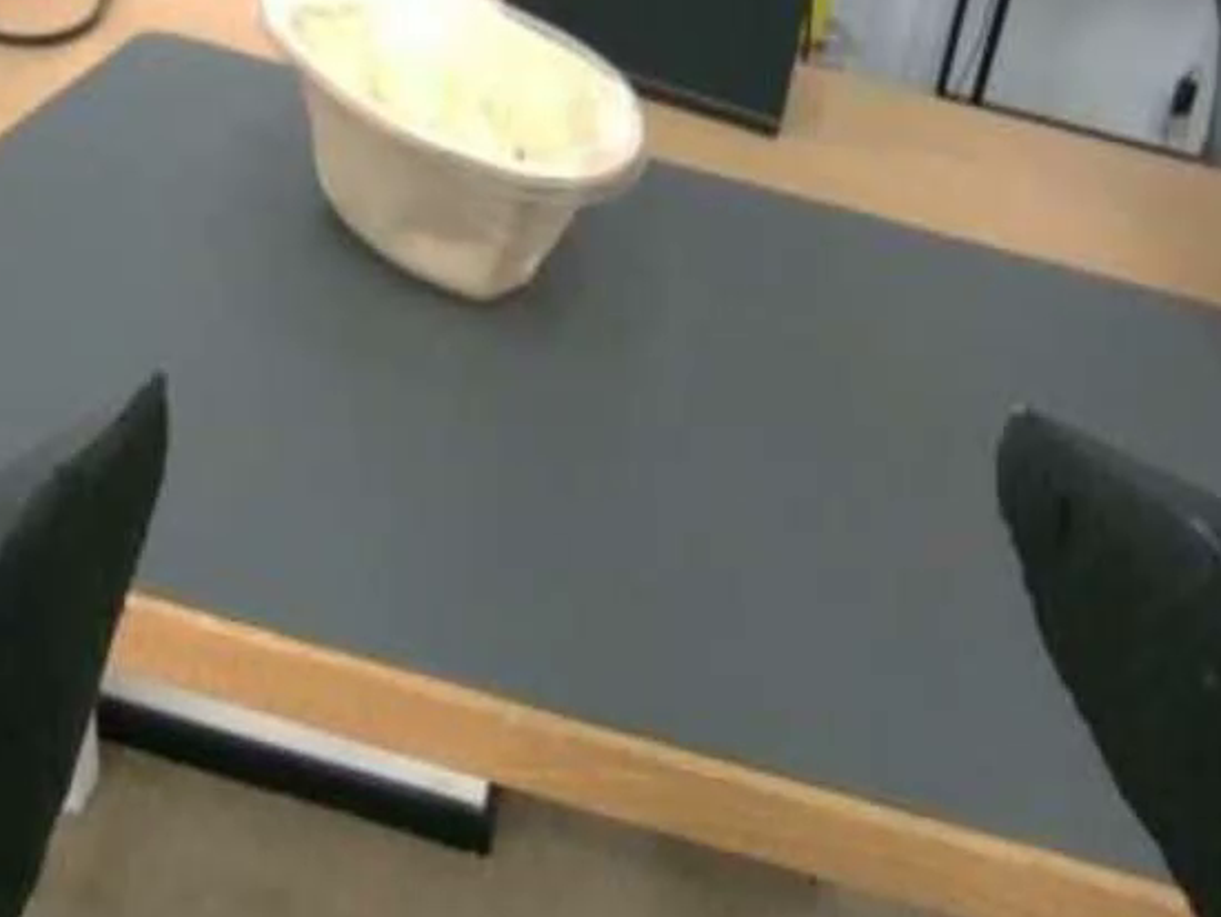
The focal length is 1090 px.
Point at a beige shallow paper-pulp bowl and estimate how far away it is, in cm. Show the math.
Location: (411, 152)
Endpoints: (285, 52), (587, 203)
Size in pixels = √((587 − 285)² + (203 − 52)²) = 338 px
Physical size ≈ 14.0 cm
Distance = focal length × physical size / size in pixels = 1090 × 14.0 / 338 = 45.1 cm
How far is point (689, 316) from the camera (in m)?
0.512
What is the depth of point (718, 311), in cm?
52.0
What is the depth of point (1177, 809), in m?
0.099
